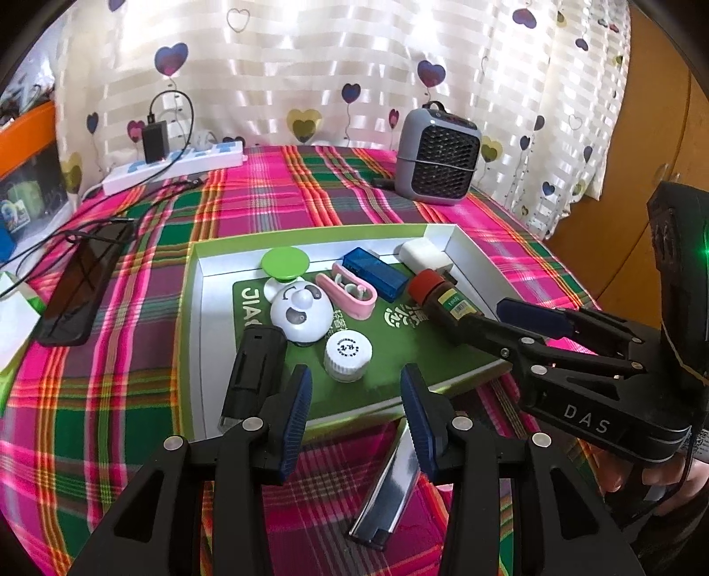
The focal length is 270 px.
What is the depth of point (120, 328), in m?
0.150
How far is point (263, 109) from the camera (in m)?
0.392
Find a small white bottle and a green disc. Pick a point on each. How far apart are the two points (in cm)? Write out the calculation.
Small white bottle: pixel (348, 356), depth: about 15.0 cm
Green disc: pixel (285, 263), depth: about 17.8 cm
Gap across the image: about 7.1 cm
Depth gap = 17.8 - 15.0 = 2.8 cm
Total distance = sqrt(gap across the image^2 + depth gap^2) = sqrt(7.1^2 + 2.8^2) = 7.6 cm
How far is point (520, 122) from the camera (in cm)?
50.4
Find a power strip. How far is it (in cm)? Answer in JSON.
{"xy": [175, 170], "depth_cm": 32.1}
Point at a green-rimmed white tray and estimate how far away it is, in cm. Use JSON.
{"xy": [196, 319], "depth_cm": 15.8}
